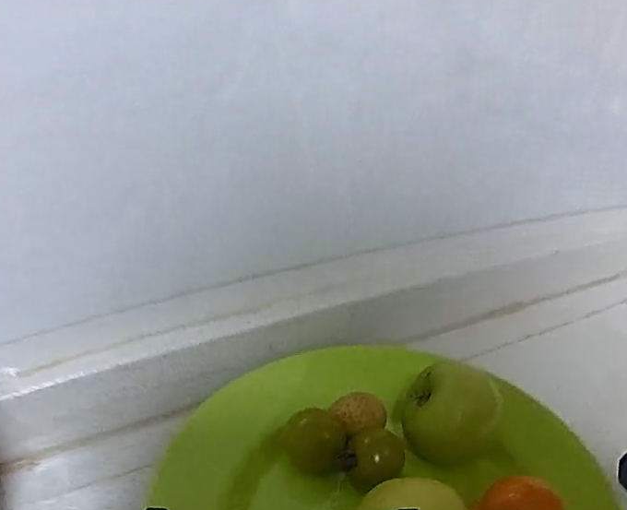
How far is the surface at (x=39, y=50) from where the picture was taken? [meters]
0.189m
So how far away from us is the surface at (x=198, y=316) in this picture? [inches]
11.1in
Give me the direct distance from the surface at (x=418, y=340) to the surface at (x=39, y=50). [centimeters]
27.3cm
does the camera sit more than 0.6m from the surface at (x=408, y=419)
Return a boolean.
false
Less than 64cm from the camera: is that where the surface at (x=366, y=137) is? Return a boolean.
true
